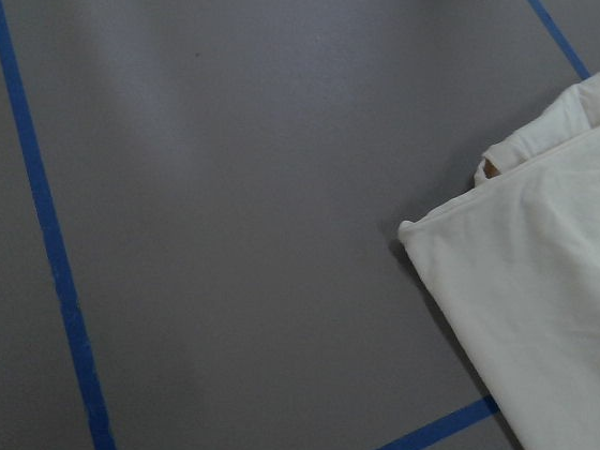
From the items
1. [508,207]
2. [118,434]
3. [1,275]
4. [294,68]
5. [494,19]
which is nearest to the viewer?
[118,434]

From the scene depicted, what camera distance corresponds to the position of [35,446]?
259 mm

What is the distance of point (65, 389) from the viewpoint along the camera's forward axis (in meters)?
0.269

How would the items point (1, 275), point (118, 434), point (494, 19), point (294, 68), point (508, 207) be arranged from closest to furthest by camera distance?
point (118, 434) < point (1, 275) < point (508, 207) < point (294, 68) < point (494, 19)

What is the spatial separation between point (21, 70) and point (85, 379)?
0.209m

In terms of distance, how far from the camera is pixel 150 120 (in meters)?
0.330

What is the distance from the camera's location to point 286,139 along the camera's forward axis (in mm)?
335

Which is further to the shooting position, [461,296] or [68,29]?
[68,29]

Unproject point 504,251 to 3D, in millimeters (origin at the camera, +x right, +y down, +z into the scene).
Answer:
(132, 17, 320)

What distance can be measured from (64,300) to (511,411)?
0.262 meters

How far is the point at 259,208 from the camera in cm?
31.6

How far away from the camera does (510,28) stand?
0.389 metres

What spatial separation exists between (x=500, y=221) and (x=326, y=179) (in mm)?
119

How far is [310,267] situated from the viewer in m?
0.305

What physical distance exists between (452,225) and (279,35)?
0.609 ft

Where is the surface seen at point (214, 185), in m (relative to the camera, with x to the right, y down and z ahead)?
(-0.054, -0.025, 0.318)

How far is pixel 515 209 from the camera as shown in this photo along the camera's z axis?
33.1 cm

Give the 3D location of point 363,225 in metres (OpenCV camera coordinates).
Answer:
(0.041, 0.000, 0.318)

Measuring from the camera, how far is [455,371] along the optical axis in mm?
290

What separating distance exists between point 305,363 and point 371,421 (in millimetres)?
48

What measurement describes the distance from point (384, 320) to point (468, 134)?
15.0 centimetres

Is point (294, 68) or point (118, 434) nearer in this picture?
point (118, 434)

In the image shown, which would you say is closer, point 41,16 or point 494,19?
point 41,16
